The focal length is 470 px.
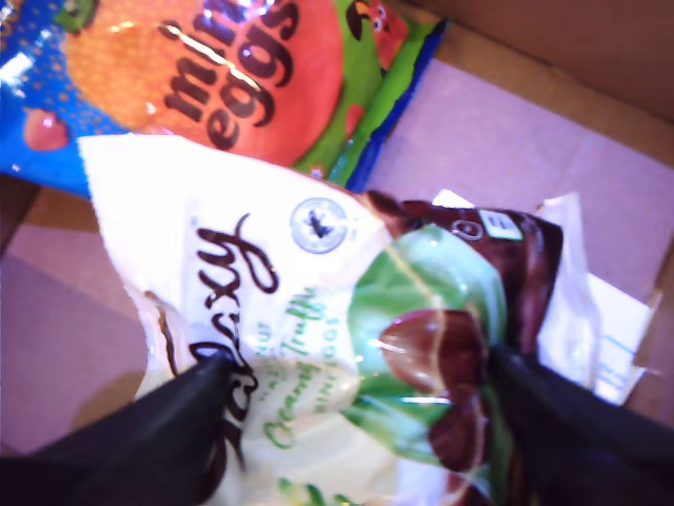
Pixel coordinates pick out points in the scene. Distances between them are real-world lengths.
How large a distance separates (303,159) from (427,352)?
63 mm

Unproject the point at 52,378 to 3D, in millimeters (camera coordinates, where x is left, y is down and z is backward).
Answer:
(94, 39, -154)

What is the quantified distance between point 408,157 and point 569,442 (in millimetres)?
94

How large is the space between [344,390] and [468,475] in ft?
0.111

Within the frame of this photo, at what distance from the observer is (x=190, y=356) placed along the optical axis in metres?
0.115

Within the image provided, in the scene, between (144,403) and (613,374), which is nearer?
(144,403)

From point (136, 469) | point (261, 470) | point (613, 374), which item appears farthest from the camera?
point (613, 374)

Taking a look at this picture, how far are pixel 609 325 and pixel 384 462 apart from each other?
0.280 ft

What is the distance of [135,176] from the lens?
11.7cm

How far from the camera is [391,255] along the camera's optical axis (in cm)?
11.7

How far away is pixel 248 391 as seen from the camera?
0.113 meters

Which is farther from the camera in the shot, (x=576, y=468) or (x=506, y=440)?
(x=506, y=440)

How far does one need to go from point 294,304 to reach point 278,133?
0.154 feet

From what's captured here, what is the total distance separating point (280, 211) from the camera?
0.116 meters

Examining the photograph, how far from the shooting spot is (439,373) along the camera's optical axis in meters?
0.110

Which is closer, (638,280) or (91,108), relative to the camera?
(91,108)

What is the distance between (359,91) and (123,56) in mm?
63

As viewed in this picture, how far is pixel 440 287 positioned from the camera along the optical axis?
0.113m

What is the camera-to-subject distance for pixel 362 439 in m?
0.110

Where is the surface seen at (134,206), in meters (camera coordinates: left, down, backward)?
(0.051, -0.013, -0.117)

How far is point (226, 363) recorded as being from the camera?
0.373ft

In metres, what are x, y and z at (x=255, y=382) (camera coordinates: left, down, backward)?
(0.021, 0.029, -0.113)

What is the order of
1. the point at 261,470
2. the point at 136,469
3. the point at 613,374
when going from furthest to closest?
the point at 613,374
the point at 261,470
the point at 136,469
